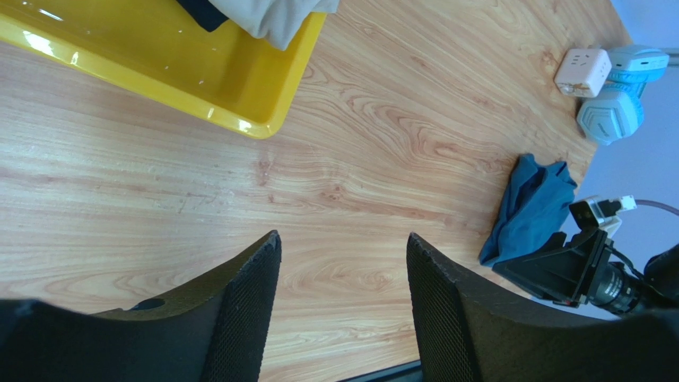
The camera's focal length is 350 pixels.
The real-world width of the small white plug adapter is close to 0.07 m.
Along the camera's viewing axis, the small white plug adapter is 0.54 m out.
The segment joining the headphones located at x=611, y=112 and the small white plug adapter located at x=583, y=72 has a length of 0.11 m.
